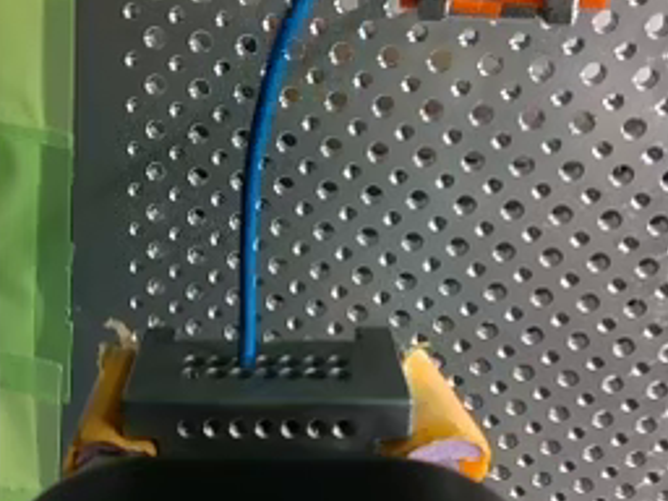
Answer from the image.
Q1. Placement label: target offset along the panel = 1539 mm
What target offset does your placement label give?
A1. The label gives a target offset of 1539 mm.

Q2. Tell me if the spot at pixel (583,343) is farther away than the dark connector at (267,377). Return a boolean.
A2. True

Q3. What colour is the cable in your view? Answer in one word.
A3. Blue

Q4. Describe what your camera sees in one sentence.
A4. A dark block with rows of holes is held between yellowish fingertips, with a blue cable running up from it over a perforated metal surface, green strips on the left and part of an orange object at the top.

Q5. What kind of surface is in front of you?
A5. It is a grey metal surface covered in rows of holes.

